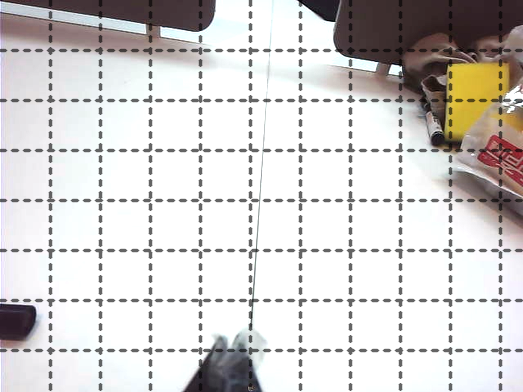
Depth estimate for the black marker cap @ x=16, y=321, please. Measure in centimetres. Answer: About 19.8 centimeters.
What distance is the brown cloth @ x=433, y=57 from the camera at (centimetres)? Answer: I'd estimate 55.5 centimeters.
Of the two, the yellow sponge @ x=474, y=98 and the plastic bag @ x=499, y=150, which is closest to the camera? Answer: The plastic bag is in front.
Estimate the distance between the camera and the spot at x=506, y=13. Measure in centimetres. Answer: The camera is 56.5 centimeters from the spot at x=506, y=13.
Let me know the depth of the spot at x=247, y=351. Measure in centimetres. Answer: I'd say 21.7 centimeters.
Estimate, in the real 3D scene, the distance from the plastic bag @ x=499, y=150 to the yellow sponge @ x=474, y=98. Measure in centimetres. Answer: About 12.3 centimeters.
